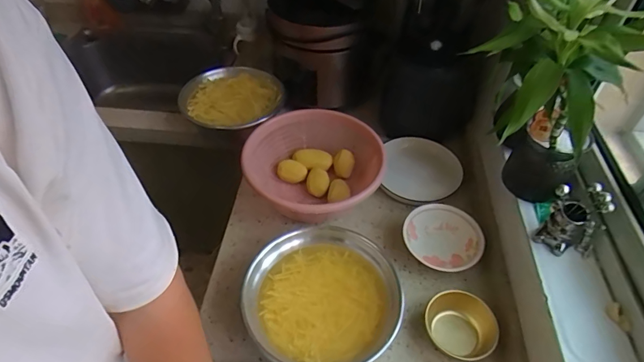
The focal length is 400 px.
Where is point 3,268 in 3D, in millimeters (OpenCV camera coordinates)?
(-179, 50, 227)

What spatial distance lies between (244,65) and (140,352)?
32.63 inches

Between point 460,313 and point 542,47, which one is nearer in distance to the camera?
point 542,47

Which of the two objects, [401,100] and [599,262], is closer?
[599,262]

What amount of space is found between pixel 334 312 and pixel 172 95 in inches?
38.82

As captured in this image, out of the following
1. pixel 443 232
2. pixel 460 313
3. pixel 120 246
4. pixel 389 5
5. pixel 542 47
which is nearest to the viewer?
pixel 120 246

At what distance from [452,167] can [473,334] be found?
385 millimetres

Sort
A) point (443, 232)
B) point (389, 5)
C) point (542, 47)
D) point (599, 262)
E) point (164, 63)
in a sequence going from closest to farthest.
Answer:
1. point (542, 47)
2. point (599, 262)
3. point (443, 232)
4. point (389, 5)
5. point (164, 63)

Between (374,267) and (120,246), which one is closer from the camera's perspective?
(120,246)

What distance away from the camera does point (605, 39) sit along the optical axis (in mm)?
422

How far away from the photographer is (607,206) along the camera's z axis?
21.77 inches

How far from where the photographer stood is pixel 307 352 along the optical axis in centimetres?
60.2

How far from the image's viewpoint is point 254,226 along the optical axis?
0.82 m

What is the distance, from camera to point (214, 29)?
4.115 feet

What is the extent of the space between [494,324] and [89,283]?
0.60 metres

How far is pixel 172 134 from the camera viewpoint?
1025mm

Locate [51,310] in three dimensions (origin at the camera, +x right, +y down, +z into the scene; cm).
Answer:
(-18.2, 8.7, 27.0)

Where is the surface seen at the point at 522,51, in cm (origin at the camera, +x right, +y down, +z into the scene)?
(27.0, -17.5, 53.6)

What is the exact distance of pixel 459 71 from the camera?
0.87 metres

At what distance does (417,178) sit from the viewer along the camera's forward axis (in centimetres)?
97.1

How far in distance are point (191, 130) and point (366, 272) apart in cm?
58.7

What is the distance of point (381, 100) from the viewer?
3.871 feet
